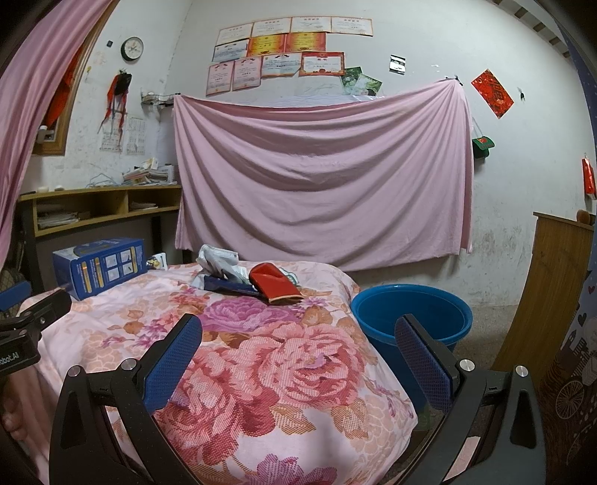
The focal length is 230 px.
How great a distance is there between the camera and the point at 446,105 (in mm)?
962

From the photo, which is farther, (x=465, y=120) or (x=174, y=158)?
(x=174, y=158)

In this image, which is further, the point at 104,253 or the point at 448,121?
the point at 448,121

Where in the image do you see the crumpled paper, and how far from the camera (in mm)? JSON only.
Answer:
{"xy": [216, 261], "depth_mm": 350}

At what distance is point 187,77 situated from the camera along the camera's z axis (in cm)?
120.9

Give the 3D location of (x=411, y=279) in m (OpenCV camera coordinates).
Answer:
(0.713, 0.193, 1.283)

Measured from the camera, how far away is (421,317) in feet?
1.634

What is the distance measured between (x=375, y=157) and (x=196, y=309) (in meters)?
1.170

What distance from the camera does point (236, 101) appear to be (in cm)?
121.6

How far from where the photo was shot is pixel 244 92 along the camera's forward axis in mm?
1195

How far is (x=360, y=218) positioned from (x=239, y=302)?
1.004 m

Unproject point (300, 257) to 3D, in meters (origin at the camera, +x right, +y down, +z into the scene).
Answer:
(0.024, 0.051, 1.262)

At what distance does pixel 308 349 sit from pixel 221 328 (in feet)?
0.348

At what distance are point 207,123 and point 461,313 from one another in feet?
5.028

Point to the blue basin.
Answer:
[411, 309]

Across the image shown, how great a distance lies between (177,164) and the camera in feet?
4.362

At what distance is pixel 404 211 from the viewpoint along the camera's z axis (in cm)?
113.9

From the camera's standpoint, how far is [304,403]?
0.148m

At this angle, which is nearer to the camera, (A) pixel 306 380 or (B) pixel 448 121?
(A) pixel 306 380
